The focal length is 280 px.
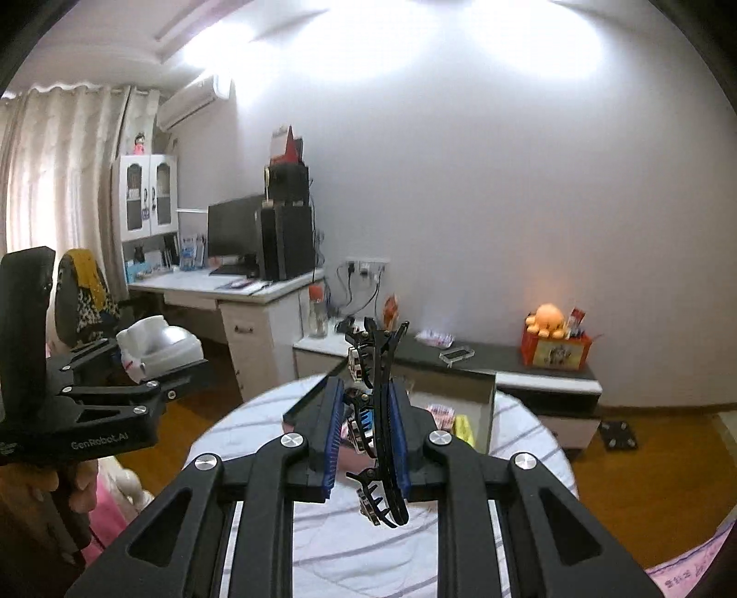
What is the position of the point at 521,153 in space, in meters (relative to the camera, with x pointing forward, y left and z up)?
(1.008, -0.730, 0.747)

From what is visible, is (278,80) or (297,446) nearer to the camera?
(297,446)

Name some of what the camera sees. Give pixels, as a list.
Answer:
- open drawer (456, 410)

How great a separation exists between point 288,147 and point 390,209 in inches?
23.47

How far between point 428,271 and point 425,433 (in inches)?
52.85

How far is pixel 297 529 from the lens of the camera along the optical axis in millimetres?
244

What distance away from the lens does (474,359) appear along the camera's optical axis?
121.1 centimetres

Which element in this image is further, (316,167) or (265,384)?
(316,167)

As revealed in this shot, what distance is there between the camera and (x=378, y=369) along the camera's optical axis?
116 millimetres

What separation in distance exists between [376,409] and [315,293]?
1.22 meters

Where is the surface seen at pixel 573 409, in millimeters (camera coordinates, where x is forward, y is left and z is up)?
(927, -903, -406)

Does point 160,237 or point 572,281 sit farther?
point 160,237

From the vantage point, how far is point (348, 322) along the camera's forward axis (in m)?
1.49

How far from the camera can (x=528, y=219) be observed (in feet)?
3.61

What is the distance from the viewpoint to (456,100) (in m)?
1.02

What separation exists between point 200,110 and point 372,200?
1.63 metres

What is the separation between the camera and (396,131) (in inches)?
46.50

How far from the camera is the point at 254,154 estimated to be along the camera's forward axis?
58.91 inches
